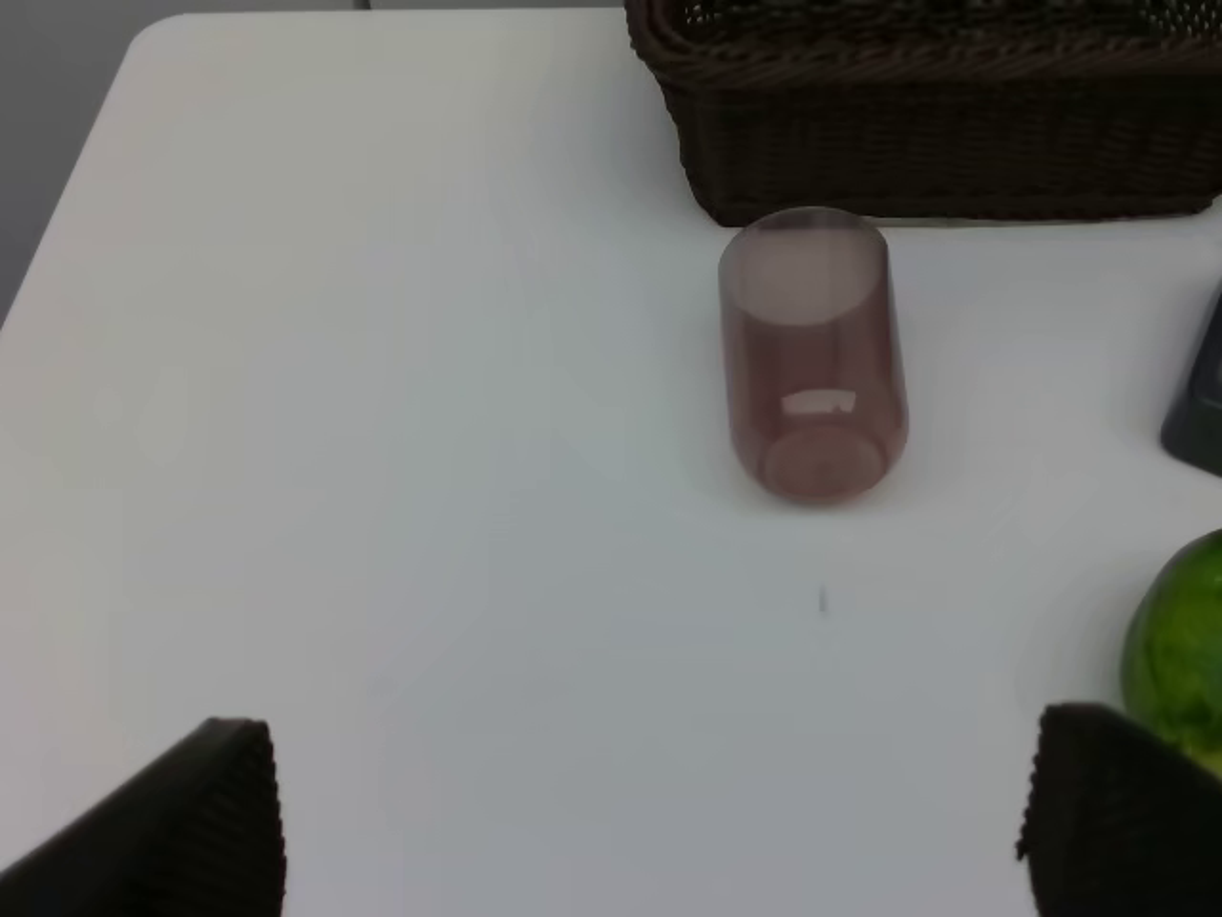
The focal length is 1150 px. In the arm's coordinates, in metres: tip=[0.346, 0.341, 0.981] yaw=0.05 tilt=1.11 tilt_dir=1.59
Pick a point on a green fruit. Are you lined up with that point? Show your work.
Green fruit: pixel (1182, 652)
Where the gripper would land, going straight down: below the image
Error right in the image ≈ 0.166 m
Error up in the image ≈ 0.117 m
Image right, in the arm's axes = (cos(yaw), sin(yaw)) = (cos(0.05), sin(0.05)) = (0.999, 0.050)
Image up, in the arm's axes = (-sin(yaw), cos(yaw)) = (-0.050, 0.999)
Move = error right × image right + error up × image up = 0.166 × (0.999, 0.050) + 0.117 × (-0.050, 0.999) = (0.160, 0.125) m
Goal = tip + move = (0.346, 0.341) + (0.160, 0.125) = (0.506, 0.466) m
Length of the move = √(0.160² + 0.125²) = 0.203 m
Lined up (within 0.02 m)? 0.203 ≥ 0.02, so no
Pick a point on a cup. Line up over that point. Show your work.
Cup: pixel (806, 356)
Where the gripper would land, going straight down: below the image
Error right in the image ≈ 0.070 m
Error up in the image ≈ 0.228 m
Image right, in the arm's axes = (cos(yaw), sin(yaw)) = (cos(0.05), sin(0.05)) = (0.999, 0.050)
Image up, in the arm's axes = (-sin(yaw), cos(yaw)) = (-0.050, 0.999)
Move = error right × image right + error up × image up = 0.070 × (0.999, 0.050) + 0.228 × (-0.050, 0.999) = (0.059, 0.231) m
Goal = tip + move = (0.346, 0.341) + (0.059, 0.231) = (0.405, 0.572) m
Length of the move = √(0.059² + 0.231²) = 0.238 m
Lined up already (within 0.02 m)? 0.238 ≥ 0.02, so no
